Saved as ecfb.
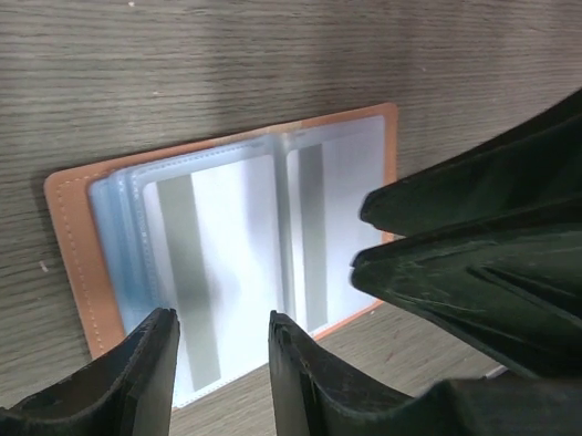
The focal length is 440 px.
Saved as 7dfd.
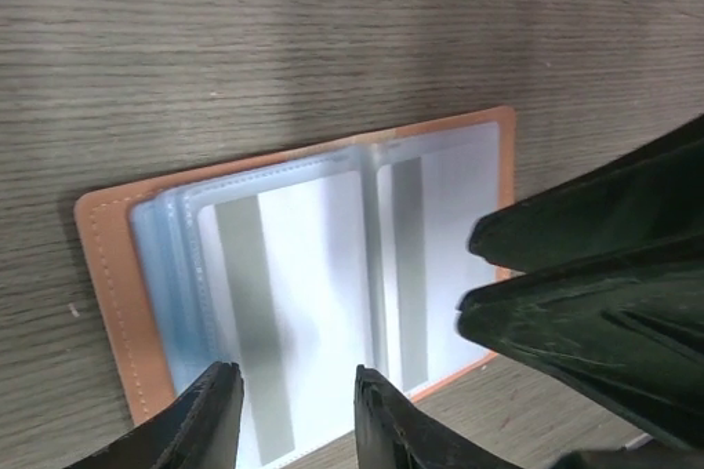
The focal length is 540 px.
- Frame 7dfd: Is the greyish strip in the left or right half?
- left
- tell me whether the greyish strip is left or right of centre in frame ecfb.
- left
